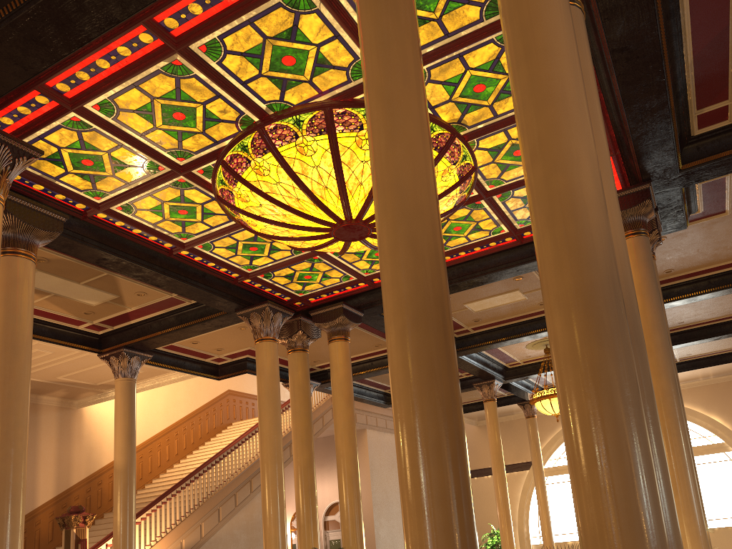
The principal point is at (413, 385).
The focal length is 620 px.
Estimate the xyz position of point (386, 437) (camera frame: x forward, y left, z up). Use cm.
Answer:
(2237, 100, -189)

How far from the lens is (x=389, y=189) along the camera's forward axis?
3.21 meters

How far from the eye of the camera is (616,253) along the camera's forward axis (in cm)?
352

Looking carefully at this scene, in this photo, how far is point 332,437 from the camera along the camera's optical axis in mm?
21737

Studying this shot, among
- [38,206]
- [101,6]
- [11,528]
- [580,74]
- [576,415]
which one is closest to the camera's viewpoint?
[576,415]

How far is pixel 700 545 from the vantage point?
6591mm

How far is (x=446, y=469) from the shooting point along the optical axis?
2876mm

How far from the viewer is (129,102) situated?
217 inches

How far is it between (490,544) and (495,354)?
16.8ft

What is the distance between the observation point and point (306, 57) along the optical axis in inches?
206

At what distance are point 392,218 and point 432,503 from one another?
4.75ft

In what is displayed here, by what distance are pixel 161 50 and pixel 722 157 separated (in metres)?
5.86

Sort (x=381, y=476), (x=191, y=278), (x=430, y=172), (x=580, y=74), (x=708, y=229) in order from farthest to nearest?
(x=381, y=476), (x=708, y=229), (x=191, y=278), (x=430, y=172), (x=580, y=74)

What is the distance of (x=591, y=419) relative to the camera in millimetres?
2576

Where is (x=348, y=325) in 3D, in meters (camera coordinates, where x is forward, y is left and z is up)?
(10.19, 1.10, 0.98)

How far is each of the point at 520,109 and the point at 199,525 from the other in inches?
500

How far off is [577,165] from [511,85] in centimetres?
64

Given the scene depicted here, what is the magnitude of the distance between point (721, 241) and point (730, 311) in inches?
178

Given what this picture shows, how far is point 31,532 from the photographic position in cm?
1415

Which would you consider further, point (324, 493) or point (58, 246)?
point (324, 493)

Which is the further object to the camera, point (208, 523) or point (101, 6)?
point (208, 523)

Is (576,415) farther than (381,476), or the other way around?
(381,476)

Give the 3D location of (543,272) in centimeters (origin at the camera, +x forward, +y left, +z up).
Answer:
(283, -58, 51)
